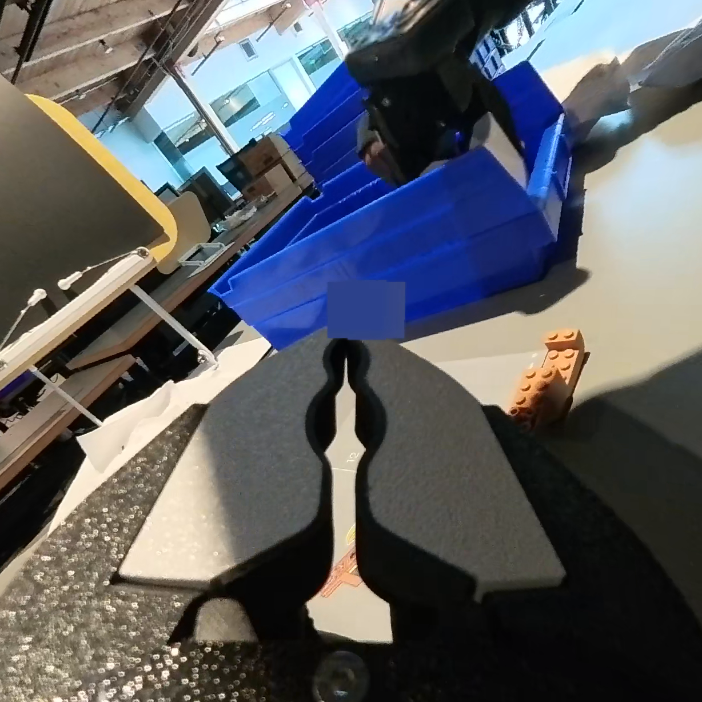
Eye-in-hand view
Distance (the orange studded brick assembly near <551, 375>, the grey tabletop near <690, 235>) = 13.8 cm
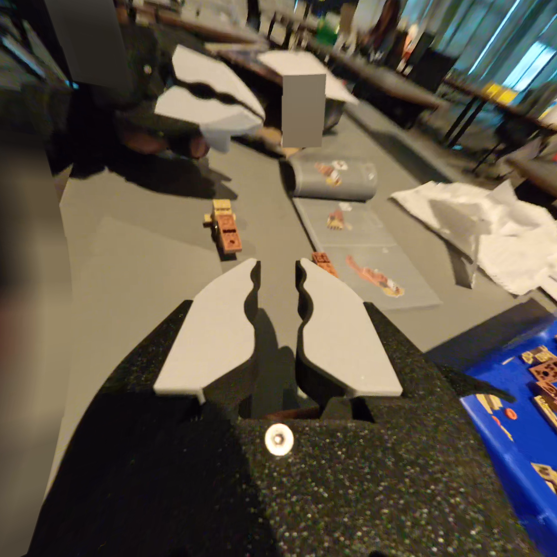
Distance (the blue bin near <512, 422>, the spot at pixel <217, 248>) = 29.5 cm
